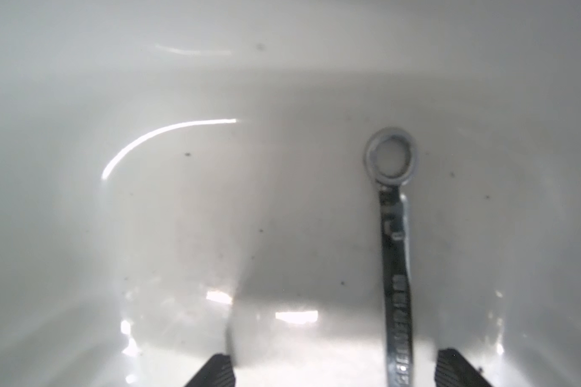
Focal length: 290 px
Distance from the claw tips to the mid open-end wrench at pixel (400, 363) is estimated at 2.7cm.
